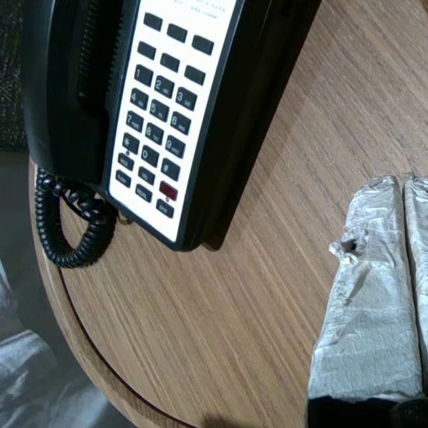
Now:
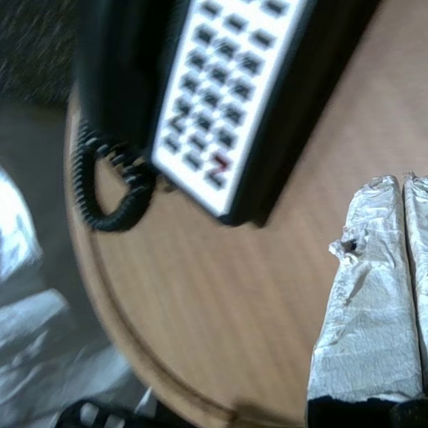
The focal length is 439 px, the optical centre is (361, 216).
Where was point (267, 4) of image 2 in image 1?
[194, 43]
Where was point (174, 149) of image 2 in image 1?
[127, 183]
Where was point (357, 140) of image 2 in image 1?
[295, 161]
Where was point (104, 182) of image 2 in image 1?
[67, 220]
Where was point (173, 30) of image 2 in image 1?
[116, 72]
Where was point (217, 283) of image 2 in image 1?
[180, 307]
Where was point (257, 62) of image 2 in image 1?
[192, 97]
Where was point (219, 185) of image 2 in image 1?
[171, 212]
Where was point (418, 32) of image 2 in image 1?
[340, 57]
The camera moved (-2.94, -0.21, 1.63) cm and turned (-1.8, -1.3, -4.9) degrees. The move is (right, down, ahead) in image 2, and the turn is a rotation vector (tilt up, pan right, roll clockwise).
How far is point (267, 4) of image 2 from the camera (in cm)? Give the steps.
In image 1: (194, 43)
Lens distortion: small
Without the rotation = (194, 43) rotated by (1.8, 1.3, 4.9) degrees = (219, 15)
Parallax in x = 219 − 267 = -48 px
Pixels from centre = 219 − 361 = -142 px
Depth = (focal length × move right − pixels from centre × move ahead) / parallax = (439 × (-2.94) − (-142) × 1.63) / (-48) = (-1290.66 − (-231.46)) / (-48) = -1059.2 / (-48) = 22.1 cm
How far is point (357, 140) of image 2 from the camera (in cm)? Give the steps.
In image 1: (295, 161)
Lens distortion: small
Without the rotation = (295, 161) rotated by (1.8, 1.3, 4.9) degrees = (310, 142)
Parallax in x = 310 − 357 = -47 px
Pixels from centre = 310 − 361 = -51 px
Depth = (focal length × move right − pixels from centre × move ahead) / parallax = (439 × (-2.94) − (-51) × 1.63) / (-47) = (-1290.66 − (-83.13)) / (-47) = -1207.53 / (-47) = 25.7 cm
